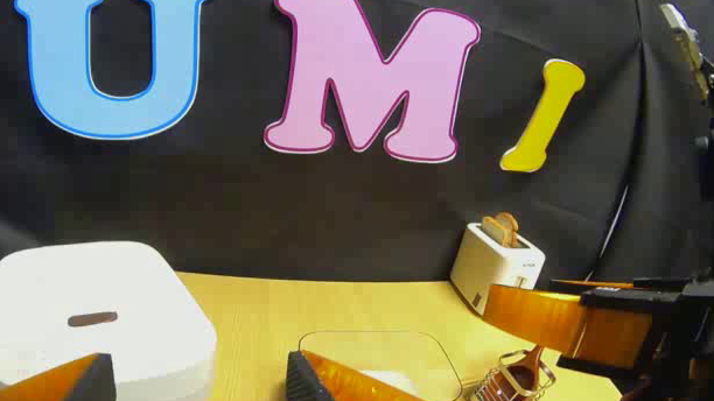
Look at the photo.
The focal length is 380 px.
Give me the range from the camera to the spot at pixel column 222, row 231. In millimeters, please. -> Looks like 659 mm.
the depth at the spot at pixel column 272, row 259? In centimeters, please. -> About 72.9 cm.
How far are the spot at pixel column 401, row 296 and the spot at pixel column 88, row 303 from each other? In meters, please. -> I'd say 0.645 m.
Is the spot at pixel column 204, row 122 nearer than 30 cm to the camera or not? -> No
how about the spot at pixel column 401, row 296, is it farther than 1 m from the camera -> No
